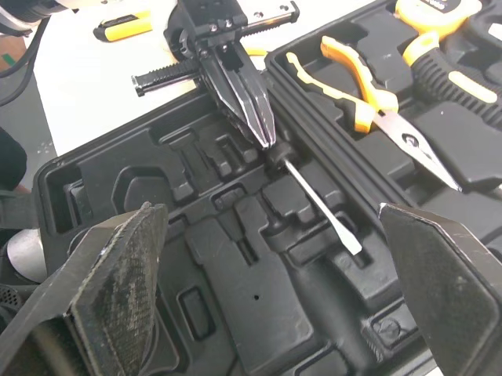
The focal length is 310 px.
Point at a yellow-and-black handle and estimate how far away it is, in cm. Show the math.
Position in the image: (129, 25)
Edge pixels: (95, 35), (150, 20)
Size in pixels = sqrt((150 - 95)**2 + (35 - 20)**2) = 57 px
Real size ~ 6.6 cm
Distance from the camera = focal length * real size / size in pixels = 310 * 6.6 / 57 = 35.9 cm
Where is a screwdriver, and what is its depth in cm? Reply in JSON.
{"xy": [281, 154], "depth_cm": 21.0}
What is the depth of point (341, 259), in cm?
16.7
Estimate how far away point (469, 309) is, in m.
0.06
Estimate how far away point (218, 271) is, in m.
0.17
